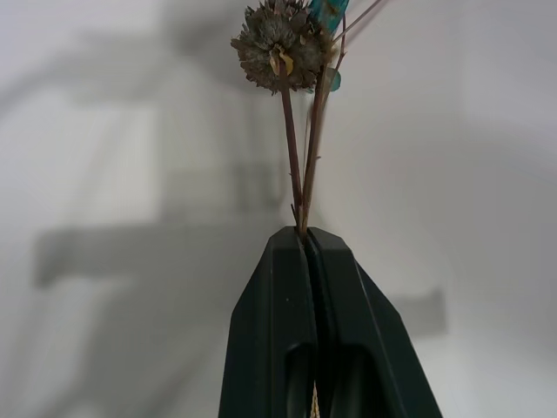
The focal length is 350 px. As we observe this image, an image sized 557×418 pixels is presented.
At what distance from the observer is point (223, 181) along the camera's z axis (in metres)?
0.12

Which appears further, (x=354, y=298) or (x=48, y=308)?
(x=48, y=308)

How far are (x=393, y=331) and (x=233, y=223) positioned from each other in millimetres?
63

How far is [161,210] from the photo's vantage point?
111 mm

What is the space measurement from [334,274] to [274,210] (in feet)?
0.16

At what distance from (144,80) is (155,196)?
0.04 meters

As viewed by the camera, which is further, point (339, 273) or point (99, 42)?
point (99, 42)

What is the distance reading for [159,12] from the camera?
0.12 m

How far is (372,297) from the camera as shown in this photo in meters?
0.07

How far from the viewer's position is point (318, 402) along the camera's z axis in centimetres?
6.9

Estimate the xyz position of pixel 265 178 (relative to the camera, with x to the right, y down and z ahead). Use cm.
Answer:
(-0.5, -1.1, 11.6)

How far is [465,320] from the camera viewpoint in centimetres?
11.8

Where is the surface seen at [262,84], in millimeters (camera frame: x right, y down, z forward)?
(-5, -42, 114)

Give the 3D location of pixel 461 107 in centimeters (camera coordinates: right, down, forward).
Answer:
(7.0, -4.0, 13.1)

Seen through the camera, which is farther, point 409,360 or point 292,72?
point 292,72

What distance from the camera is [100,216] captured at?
10.8 centimetres

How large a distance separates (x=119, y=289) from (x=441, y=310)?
0.348ft

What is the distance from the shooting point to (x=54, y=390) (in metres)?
0.10

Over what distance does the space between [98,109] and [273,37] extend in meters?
0.06

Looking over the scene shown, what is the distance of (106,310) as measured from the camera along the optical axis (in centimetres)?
10.4
